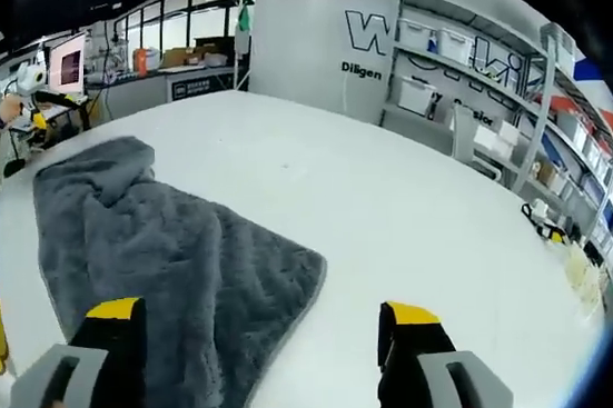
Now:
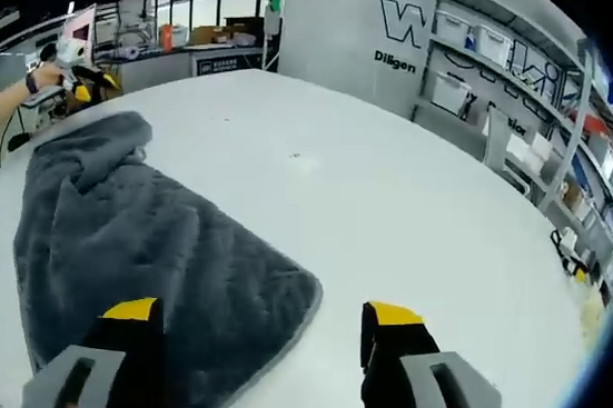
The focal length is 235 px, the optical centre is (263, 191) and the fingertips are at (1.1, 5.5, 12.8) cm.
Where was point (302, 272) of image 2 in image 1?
[309, 251]
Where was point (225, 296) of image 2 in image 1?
[254, 275]
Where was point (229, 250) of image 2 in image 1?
[250, 242]
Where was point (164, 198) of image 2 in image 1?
[186, 207]
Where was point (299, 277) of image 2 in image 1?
[308, 254]
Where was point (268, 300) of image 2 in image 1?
[288, 274]
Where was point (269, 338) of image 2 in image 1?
[294, 301]
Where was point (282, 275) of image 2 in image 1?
[294, 254]
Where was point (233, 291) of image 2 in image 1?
[259, 271]
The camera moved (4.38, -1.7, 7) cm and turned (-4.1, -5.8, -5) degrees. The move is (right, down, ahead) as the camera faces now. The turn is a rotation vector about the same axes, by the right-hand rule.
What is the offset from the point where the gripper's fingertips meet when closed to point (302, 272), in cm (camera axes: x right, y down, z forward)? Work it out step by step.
Same point in image 1: (309, 251)
Lens distortion: small
Corrected for the turn = (309, 251) rotated by (4.1, 5.8, 5) degrees = (329, 239)
Parallax in y = 239 - 272 = -33 px
Pixels from centre = 239 - 191 = 48 px
Depth = (focal length · move down - pixels from centre · move ahead) / parallax = (235 · (-1.7) - 48 · 7) / (-33) = (-399.5 - 336) / (-33) = -735.5 / (-33) = 22.3 cm
Right of the camera ≈ 3.9 cm
Down from the camera ≈ 8.1 cm
Offset = (right, down, depth) - fingertips = (3.9, 8.1, 22.3) - (1.1, 5.5, 12.8) = (2.8, 2.6, 9.5) cm
Between the fingers? no
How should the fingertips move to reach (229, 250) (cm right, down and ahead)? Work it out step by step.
Same point in image 1: (250, 242)
Lens distortion: small
Corrected for the turn = (250, 242) rotated by (4.1, 5.8, 5) degrees = (270, 224)
Parallax in x = 270 - 229 = 41 px
Pixels from centre = 270 - 263 = 7 px
Depth = (focal length · move right - pixels from centre · move ahead) / parallax = (235 · 4.38 - 7 · 7) / 41 = (1029.3 - 49) / 41 = 980.3 / 41 = 23.9 cm
Right of the camera ≈ -3.5 cm
Down from the camera ≈ 6.2 cm
Offset = (right, down, depth) - fingertips = (-3.5, 6.2, 23.9) - (1.1, 5.5, 12.8) = (-4.6, 0.7, 11.1) cm
Between the fingers? no
